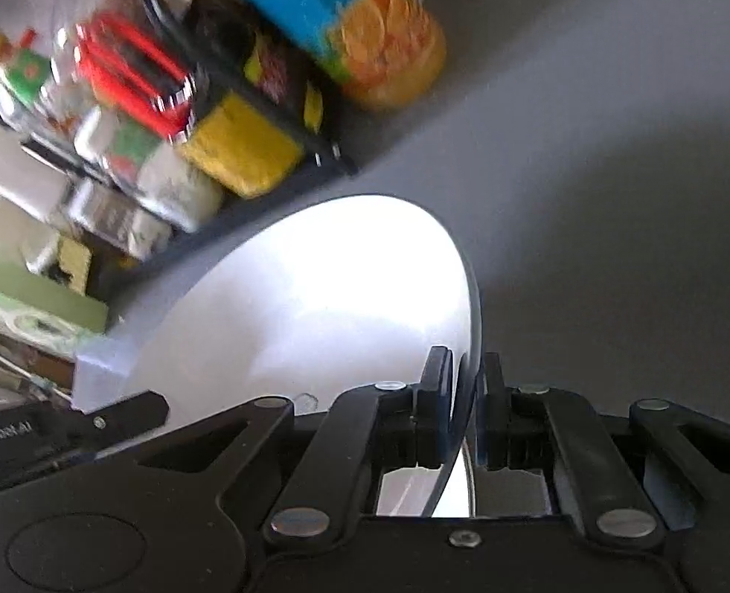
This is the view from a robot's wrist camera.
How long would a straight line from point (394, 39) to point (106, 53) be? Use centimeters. Best guess: 18.5 centimetres.
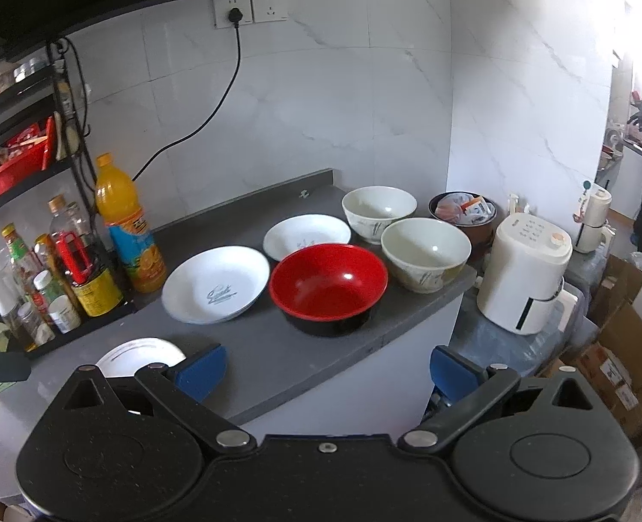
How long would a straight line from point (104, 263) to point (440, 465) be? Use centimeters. Best guess: 61.2 centimetres.
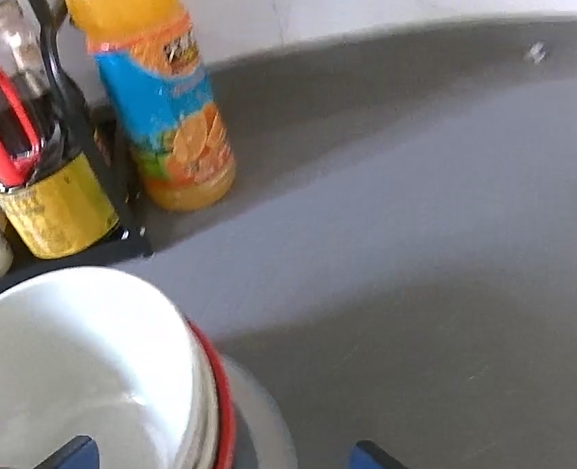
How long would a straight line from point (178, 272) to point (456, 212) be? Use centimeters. Best guess: 23.0 centimetres.
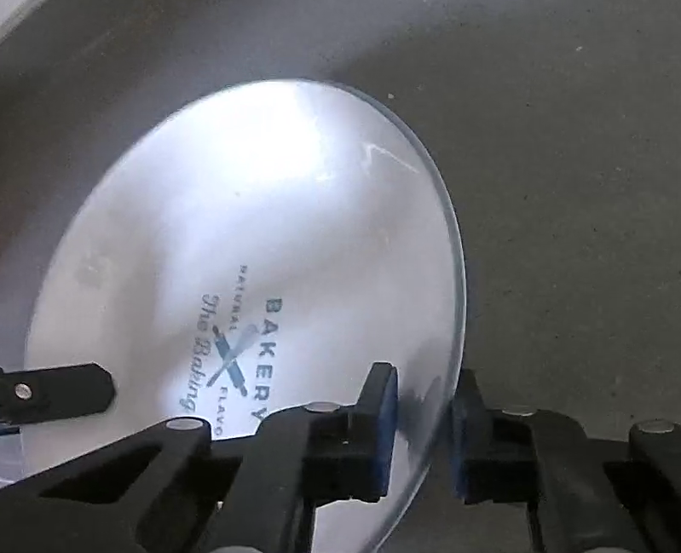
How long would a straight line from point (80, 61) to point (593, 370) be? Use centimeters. Best guess: 35.1 centimetres.
